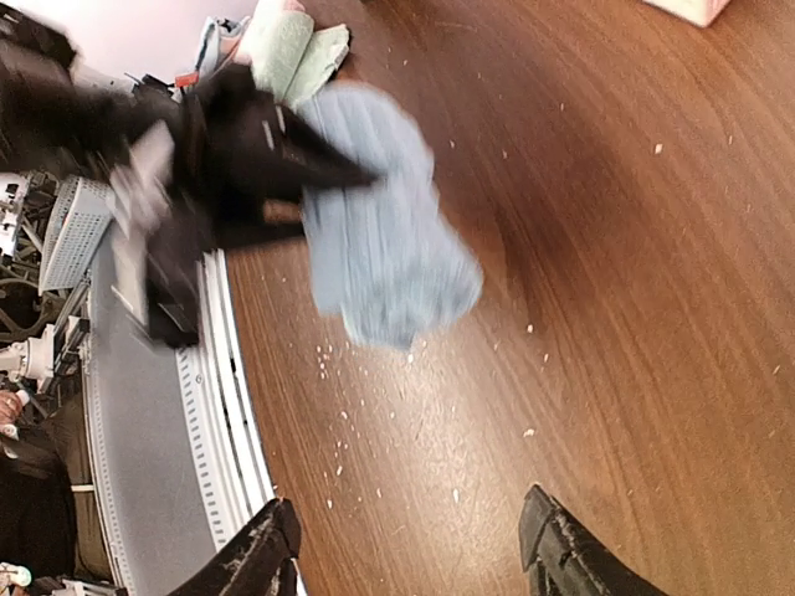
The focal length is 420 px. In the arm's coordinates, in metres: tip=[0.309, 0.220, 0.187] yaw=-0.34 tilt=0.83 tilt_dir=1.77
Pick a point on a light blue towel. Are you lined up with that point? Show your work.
Light blue towel: at (393, 270)
Going straight down, the gripper lands at: (551, 446)
Gap right in the picture ≈ -0.030 m
Gap up in the picture ≈ 0.081 m
Picture right, in the arm's axes = (cos(yaw), sin(yaw)) = (cos(-0.34), sin(-0.34)) = (0.943, -0.333)
Picture up, in the arm's axes = (-sin(yaw), cos(yaw)) = (0.333, 0.943)
Move = gap right * picture right + gap up * picture up = -0.030 * (0.943, -0.333) + 0.081 * (0.333, 0.943) = (-0.001, 0.086) m
Goal = tip + move = (0.309, 0.220) + (-0.001, 0.086) = (0.308, 0.306) m
Length of the move = sqrt((-0.001)^2 + 0.086^2) = 0.086 m
Lined up (within 0.02 m)? 0.086 >= 0.02, so no
